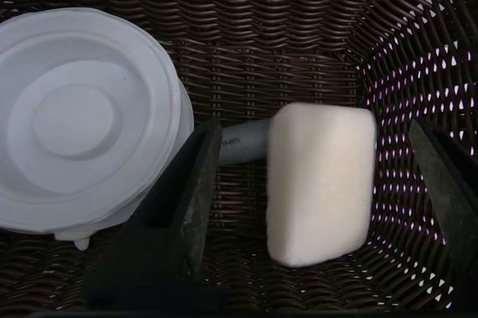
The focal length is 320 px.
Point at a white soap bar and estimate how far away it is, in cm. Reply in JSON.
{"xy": [321, 183], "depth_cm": 17.0}
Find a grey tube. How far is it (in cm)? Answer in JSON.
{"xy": [243, 140], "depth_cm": 19.7}
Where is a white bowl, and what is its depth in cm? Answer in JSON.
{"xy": [70, 119], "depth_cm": 16.3}
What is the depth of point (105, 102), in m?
0.165
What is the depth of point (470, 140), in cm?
15.4
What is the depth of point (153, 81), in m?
0.162
